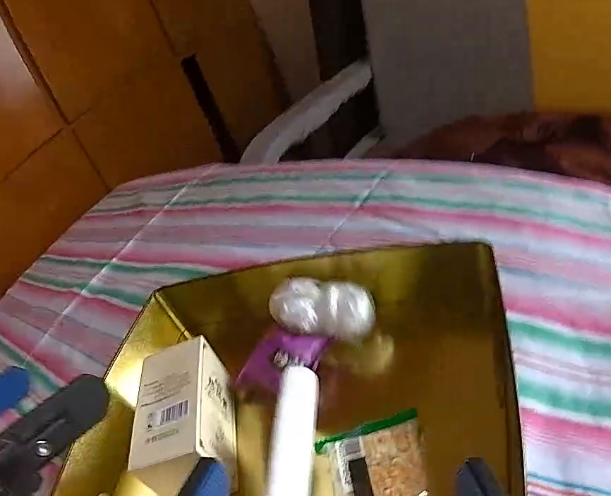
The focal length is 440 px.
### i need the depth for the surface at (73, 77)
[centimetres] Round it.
94

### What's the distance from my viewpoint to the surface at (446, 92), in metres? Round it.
0.84

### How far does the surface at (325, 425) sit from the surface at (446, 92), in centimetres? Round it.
79

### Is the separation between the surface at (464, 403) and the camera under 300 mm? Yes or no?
yes

